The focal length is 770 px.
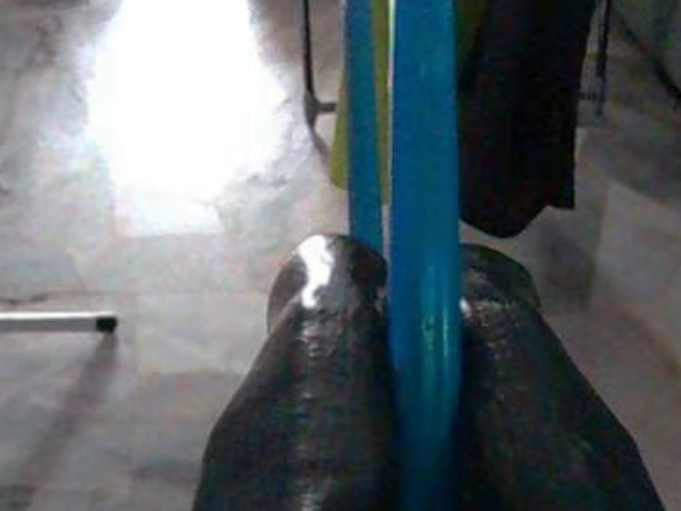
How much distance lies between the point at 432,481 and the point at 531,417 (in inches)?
0.41

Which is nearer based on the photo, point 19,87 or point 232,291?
point 232,291

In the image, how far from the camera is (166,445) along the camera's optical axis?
90.5 cm

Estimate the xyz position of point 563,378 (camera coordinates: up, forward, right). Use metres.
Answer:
(-0.010, 0.065, 0.019)

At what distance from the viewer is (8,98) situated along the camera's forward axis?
1.42 metres

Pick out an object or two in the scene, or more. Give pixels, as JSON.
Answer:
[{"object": "blue hanger", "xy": [425, 66]}]

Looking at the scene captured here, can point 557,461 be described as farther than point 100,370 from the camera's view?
No

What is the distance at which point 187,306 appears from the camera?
1055mm

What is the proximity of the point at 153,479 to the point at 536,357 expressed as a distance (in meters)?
0.88

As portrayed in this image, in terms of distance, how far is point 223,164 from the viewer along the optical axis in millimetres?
1292

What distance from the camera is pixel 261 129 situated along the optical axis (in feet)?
4.49

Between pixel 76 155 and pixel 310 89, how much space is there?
0.43 m

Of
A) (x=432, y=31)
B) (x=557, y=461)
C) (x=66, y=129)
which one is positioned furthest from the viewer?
(x=66, y=129)

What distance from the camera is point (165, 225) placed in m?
1.18

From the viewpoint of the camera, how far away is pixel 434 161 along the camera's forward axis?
7.3cm

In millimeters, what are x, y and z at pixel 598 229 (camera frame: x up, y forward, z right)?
(42, 1208, 411)

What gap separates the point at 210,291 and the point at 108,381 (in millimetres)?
191

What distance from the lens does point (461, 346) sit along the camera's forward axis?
69mm
